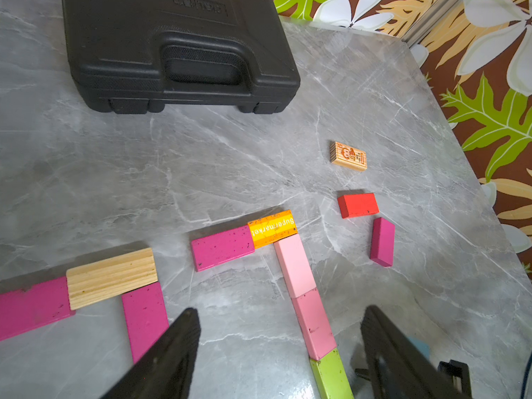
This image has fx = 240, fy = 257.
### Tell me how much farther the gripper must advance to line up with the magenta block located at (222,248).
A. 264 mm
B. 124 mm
B

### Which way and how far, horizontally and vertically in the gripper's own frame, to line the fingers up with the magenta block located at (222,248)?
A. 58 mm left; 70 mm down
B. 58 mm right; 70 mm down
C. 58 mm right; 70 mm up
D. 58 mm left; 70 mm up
A

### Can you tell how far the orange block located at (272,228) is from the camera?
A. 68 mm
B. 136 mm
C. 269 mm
C

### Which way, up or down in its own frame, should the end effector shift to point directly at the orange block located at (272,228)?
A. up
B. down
B

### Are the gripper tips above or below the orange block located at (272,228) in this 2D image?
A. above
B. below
B

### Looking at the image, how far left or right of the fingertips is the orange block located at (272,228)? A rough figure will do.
9 mm left

